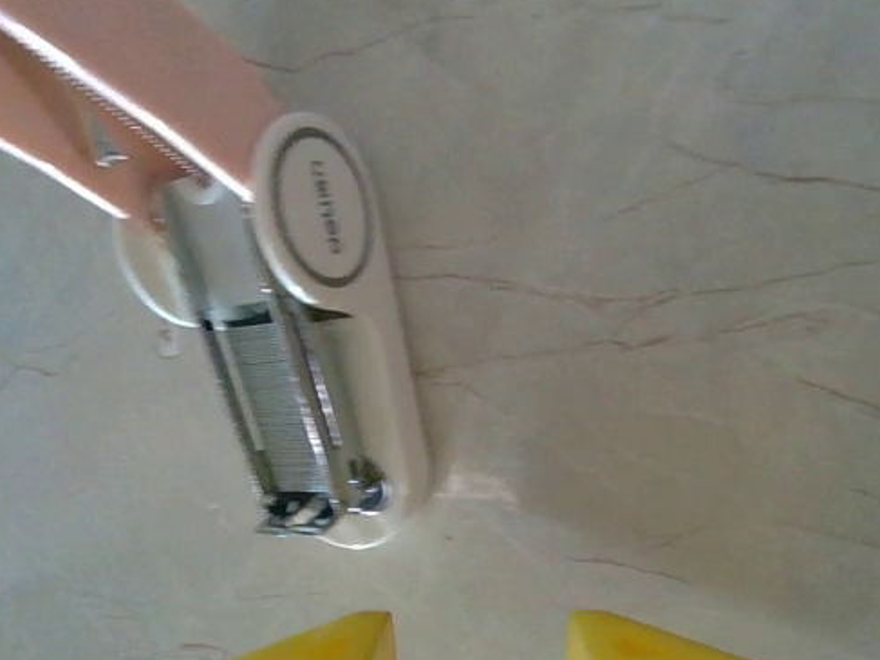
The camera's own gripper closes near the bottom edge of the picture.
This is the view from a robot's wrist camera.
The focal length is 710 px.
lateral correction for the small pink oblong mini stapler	left
